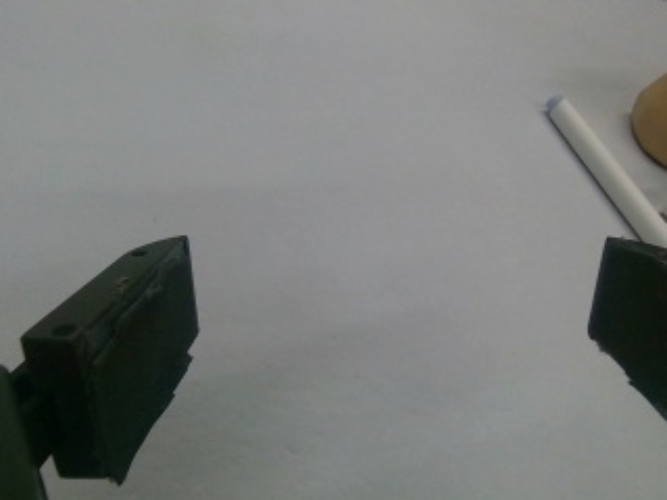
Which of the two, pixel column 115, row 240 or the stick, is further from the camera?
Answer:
The stick.
